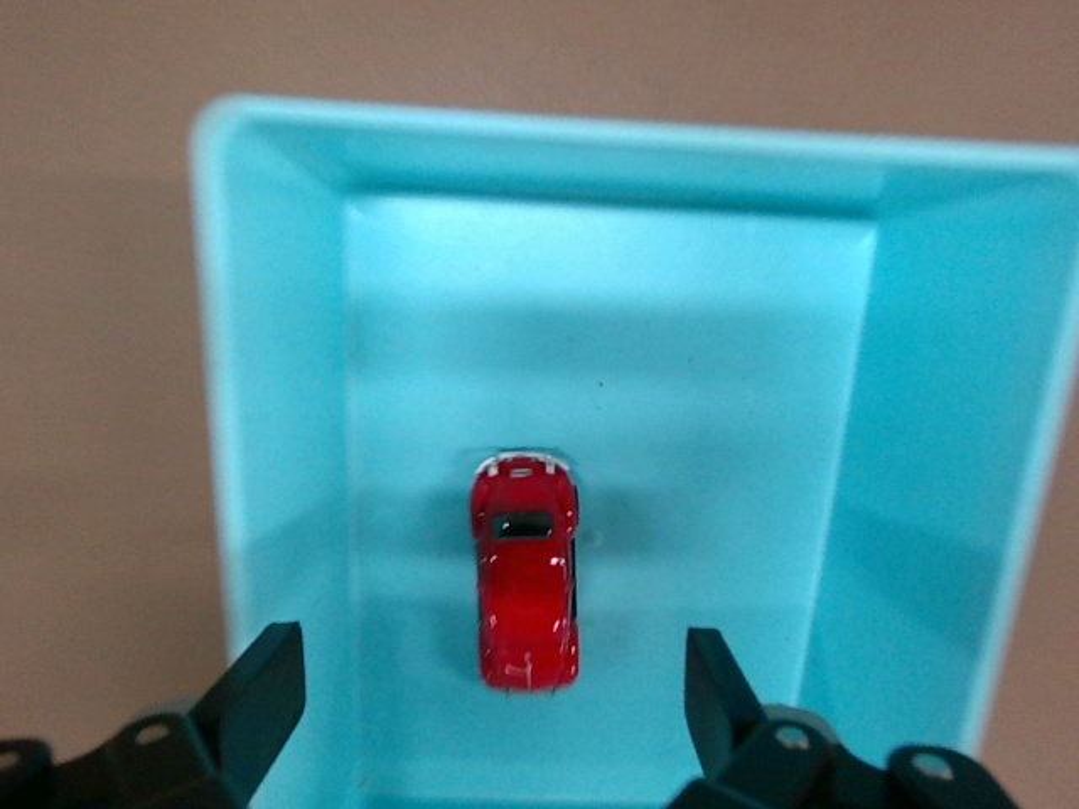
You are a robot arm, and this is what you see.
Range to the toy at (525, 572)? 0.254 metres
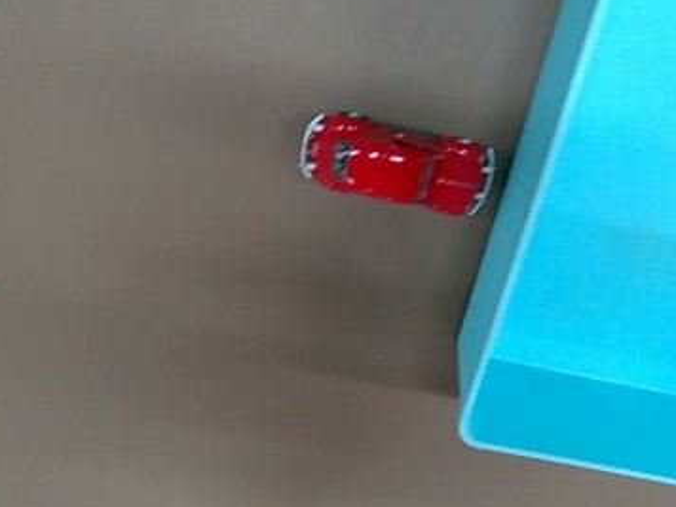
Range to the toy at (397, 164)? 0.421 metres
